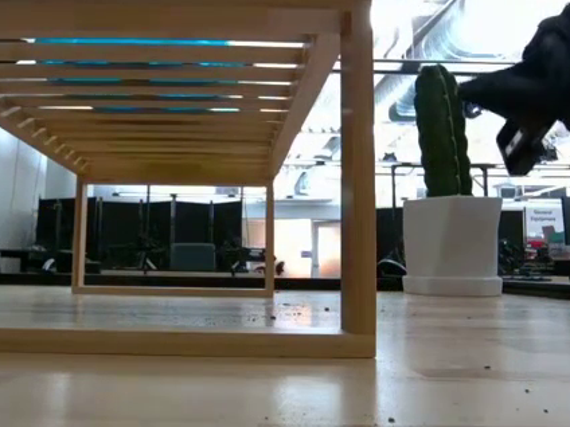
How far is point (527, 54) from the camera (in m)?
0.44
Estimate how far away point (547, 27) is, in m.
0.41
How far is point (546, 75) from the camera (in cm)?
37.0
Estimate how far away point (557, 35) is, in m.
0.40
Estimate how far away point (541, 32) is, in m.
0.42
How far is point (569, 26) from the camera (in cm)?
39.1
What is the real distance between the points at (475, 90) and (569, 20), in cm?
11.3
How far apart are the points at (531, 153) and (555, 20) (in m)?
0.12
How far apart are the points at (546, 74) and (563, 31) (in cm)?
6.3
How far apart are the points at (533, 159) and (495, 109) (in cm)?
7.3
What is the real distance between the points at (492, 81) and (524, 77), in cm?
2.5
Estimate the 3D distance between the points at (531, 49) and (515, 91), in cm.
10.5
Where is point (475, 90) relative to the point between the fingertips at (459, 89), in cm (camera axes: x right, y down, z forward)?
0.8, 0.4, -1.1
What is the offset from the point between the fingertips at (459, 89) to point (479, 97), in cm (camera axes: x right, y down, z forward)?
1.4, 0.9, -0.7
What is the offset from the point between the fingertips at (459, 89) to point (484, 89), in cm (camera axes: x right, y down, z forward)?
1.4, 0.4, -1.4
